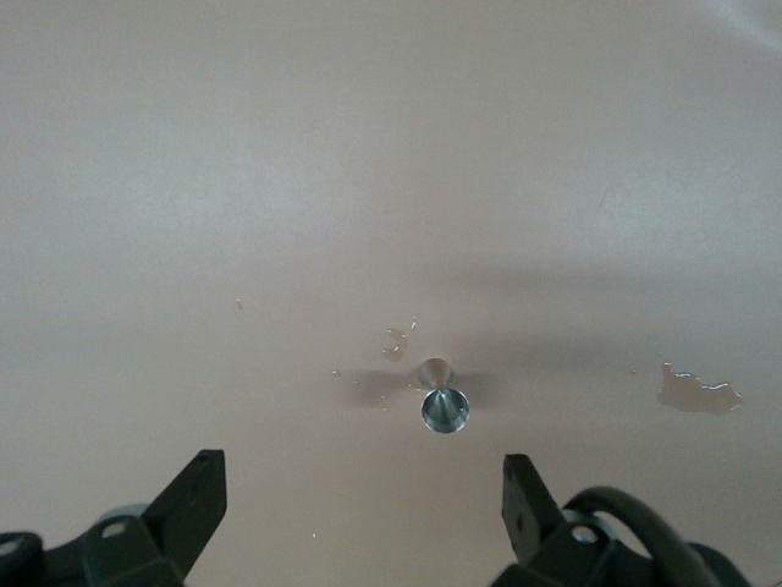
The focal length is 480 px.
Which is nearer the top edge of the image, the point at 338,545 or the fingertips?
The fingertips.
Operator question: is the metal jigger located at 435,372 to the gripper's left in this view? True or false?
False
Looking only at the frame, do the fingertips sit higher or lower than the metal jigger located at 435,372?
Lower.
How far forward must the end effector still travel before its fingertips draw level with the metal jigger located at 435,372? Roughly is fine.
16 in.
